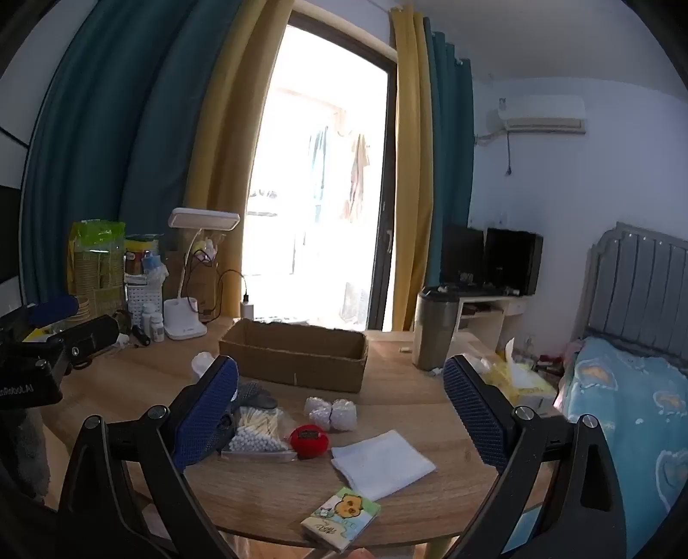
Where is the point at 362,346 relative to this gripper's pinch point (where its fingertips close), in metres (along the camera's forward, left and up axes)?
(0.393, -0.045, -0.094)

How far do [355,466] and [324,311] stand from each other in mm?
1648

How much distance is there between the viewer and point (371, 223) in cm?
157.6

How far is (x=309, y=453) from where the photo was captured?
25.9cm

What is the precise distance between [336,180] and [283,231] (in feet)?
1.737

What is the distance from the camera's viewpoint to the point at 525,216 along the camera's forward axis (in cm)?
171.0

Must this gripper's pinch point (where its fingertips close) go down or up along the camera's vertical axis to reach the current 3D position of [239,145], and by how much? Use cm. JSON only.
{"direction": "up", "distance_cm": 46.4}

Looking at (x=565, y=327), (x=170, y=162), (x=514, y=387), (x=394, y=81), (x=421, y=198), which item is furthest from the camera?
(x=565, y=327)

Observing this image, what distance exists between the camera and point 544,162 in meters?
1.522

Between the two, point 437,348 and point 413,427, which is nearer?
point 413,427

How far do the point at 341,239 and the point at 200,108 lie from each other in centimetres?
135.7

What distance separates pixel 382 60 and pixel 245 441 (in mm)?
1869

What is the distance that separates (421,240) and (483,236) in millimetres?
911

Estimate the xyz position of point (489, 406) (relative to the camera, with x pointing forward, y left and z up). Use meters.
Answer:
(0.071, -0.050, -0.041)

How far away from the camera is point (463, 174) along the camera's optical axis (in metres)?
1.589

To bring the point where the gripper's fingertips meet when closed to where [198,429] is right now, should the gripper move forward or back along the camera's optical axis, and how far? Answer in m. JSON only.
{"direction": "back", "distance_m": 0.060}

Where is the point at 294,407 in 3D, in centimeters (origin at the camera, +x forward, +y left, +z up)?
(37.1, 6.9, -19.4)

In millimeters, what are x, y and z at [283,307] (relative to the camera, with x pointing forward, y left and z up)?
(1800, 388, -178)

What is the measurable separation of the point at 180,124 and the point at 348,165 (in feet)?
4.352

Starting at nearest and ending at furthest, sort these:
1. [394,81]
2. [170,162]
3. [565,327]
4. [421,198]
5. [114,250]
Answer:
[114,250]
[170,162]
[421,198]
[394,81]
[565,327]

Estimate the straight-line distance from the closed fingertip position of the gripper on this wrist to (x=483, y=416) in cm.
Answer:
7.5

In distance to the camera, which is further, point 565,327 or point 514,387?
point 565,327

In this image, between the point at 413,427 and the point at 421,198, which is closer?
the point at 413,427

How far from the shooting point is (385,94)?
4.416 ft

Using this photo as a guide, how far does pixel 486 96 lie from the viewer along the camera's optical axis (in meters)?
1.735

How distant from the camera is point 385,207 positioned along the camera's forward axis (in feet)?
4.693

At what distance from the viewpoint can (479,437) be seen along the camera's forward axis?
71mm
